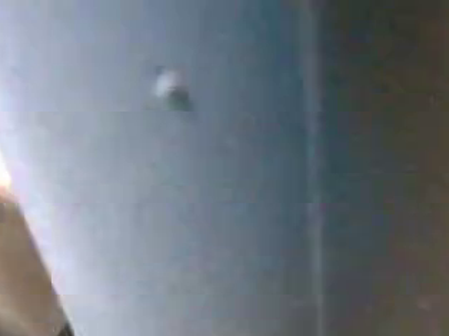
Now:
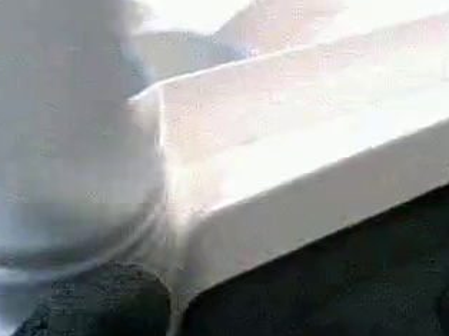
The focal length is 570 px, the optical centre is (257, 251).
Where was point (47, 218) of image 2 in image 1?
out of view
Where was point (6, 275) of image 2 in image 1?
out of view
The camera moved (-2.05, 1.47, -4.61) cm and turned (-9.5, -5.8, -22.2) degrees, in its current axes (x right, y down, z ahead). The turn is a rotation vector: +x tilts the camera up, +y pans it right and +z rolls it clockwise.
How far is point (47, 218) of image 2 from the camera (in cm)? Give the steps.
Same point in image 1: out of view, so can't triangulate
Depth by eye ≈ 9.8 cm
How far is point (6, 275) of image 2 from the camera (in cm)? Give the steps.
Same point in image 1: out of view, so can't triangulate
Depth by eye ≈ 10.2 cm
